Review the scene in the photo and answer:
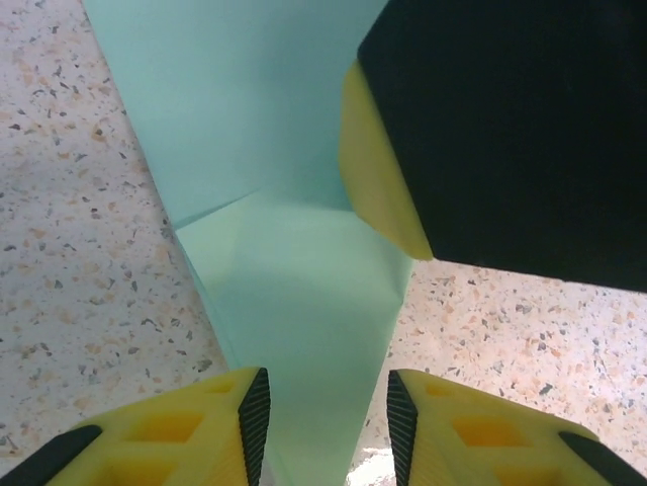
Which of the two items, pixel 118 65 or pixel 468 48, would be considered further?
pixel 118 65

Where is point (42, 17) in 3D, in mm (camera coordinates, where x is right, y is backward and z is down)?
(-90, -125, -72)

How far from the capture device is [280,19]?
0.461ft

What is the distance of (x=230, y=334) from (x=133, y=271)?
0.035 meters

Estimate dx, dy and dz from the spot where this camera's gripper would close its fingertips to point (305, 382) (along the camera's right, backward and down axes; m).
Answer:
(-0.007, -0.030, 0.009)

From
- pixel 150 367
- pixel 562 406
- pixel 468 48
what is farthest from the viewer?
pixel 562 406

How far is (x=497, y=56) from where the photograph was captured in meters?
0.050

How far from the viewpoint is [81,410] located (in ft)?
0.361

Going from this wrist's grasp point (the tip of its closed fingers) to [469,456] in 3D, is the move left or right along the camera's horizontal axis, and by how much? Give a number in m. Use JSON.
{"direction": "right", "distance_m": 0.020}

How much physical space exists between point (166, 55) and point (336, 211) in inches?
3.04

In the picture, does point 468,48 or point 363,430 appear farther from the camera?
point 363,430

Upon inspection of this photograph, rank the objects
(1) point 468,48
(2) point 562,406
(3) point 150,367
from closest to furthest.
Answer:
(1) point 468,48, (3) point 150,367, (2) point 562,406

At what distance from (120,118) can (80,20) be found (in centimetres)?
3.6

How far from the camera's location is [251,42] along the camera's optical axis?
0.137 metres

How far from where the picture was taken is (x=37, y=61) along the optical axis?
123mm

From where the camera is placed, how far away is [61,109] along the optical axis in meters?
0.122

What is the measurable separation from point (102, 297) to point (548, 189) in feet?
0.384

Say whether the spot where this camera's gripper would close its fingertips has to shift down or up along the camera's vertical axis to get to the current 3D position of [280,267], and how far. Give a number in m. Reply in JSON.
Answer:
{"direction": "up", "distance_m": 0.026}

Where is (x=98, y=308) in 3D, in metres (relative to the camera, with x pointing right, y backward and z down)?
(-0.066, -0.115, 0.019)

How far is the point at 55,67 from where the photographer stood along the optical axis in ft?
0.404

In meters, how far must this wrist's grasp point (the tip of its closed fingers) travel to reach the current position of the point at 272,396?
0.034

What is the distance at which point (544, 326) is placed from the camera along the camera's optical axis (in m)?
0.141

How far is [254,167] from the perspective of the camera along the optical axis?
0.130 meters

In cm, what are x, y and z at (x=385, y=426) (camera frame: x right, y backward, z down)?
(2.0, -12.5, 5.9)

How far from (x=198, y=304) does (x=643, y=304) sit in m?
0.165
